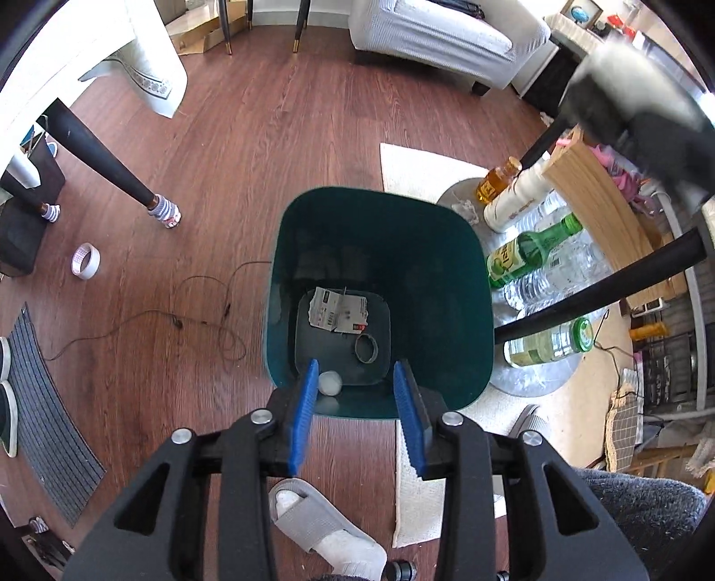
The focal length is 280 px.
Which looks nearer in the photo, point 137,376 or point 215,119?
point 137,376

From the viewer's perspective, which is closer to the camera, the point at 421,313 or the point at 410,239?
the point at 410,239

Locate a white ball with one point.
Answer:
(331, 382)

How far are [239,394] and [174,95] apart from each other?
49.7cm

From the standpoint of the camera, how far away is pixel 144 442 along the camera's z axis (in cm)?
36.9

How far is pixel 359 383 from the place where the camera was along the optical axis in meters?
0.487

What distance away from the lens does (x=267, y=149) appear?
0.606 m

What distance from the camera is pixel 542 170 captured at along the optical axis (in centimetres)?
27.0

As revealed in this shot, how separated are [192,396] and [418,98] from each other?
3.697ft

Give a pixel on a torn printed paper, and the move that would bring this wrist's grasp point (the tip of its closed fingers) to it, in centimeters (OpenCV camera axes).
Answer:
[340,310], offset (-2.7, -0.8, 38.4)

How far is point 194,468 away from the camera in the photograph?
2.20 inches

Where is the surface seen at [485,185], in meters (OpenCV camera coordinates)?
(0.261, -0.220, 0.471)

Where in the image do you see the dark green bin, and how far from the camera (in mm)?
[447,285], 352 mm

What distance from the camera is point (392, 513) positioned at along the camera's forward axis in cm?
42.4

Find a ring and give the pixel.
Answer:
(367, 349)

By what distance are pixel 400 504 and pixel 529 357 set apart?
378mm

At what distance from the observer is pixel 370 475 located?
444mm

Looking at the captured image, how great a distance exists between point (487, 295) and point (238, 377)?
426mm

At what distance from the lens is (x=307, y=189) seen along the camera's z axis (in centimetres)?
59.1

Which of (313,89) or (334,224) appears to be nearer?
(334,224)

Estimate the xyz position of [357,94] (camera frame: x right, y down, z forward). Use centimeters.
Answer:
(0.9, -67.1, 73.9)
